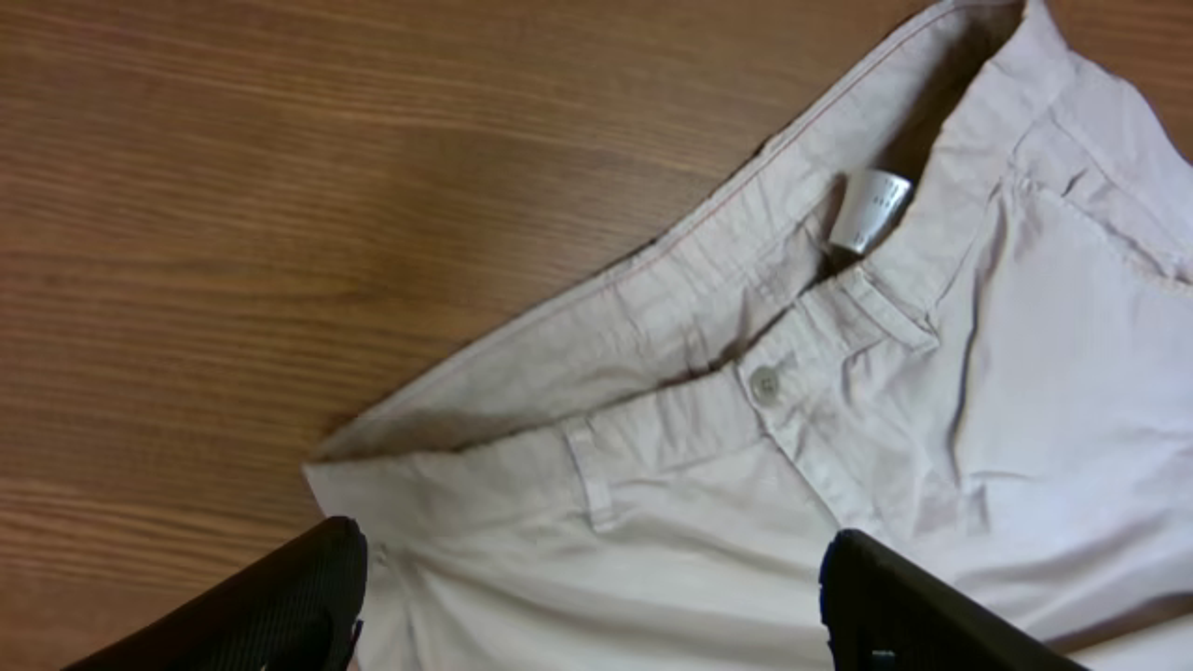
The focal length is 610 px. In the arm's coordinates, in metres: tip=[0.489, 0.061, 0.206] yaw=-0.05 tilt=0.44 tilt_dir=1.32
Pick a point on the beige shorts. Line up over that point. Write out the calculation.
Beige shorts: at (731, 407)
Spot straight below the gripper: (557, 392)
Error right in the picture ≈ 0.088 m
Error up in the picture ≈ -0.008 m
Picture right, in the arm's axes = (cos(yaw), sin(yaw)) = (cos(-0.05), sin(-0.05)) = (0.999, -0.050)
Picture up, in the arm's axes = (-sin(yaw), cos(yaw)) = (0.050, 0.999)
Move = error right × picture right + error up × picture up = 0.088 × (0.999, -0.050) + (-0.008) × (0.050, 0.999) = (0.088, -0.012) m
Goal = tip + move = (0.489, 0.061) + (0.088, -0.012) = (0.577, 0.049) m
Length of the move = √(0.088² + (-0.012)²) = 0.089 m
Already lined up (within 0.02 m)? 0.089 ≥ 0.02, so no
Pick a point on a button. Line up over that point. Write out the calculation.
Button: at (765, 379)
Spot straight below the gripper: (557, 392)
Error right in the picture ≈ 0.105 m
Error up in the picture ≈ 0.007 m
Picture right, in the arm's axes = (cos(yaw), sin(yaw)) = (cos(-0.05), sin(-0.05)) = (0.999, -0.050)
Picture up, in the arm's axes = (-sin(yaw), cos(yaw)) = (0.050, 0.999)
Move = error right × picture right + error up × picture up = 0.105 × (0.999, -0.050) + 0.007 × (0.050, 0.999) = (0.105, 0.002) m
Goal = tip + move = (0.489, 0.061) + (0.105, 0.002) = (0.594, 0.063) m
Length of the move = √(0.105² + 0.002²) = 0.105 m
Already lined up (within 0.02 m)? 0.105 ≥ 0.02, so no
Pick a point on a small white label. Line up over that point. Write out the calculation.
Small white label: at (877, 189)
Spot straight below the gripper: (557, 392)
Error right in the picture ≈ 0.157 m
Error up in the picture ≈ 0.103 m
Picture right, in the arm's axes = (cos(yaw), sin(yaw)) = (cos(-0.05), sin(-0.05)) = (0.999, -0.050)
Picture up, in the arm's axes = (-sin(yaw), cos(yaw)) = (0.050, 0.999)
Move = error right × picture right + error up × picture up = 0.157 × (0.999, -0.050) + 0.103 × (0.050, 0.999) = (0.162, 0.095) m
Goal = tip + move = (0.489, 0.061) + (0.162, 0.095) = (0.651, 0.156) m
Length of the move = √(0.162² + 0.095²) = 0.188 m
Already lined up (within 0.02 m)? 0.188 ≥ 0.02, so no
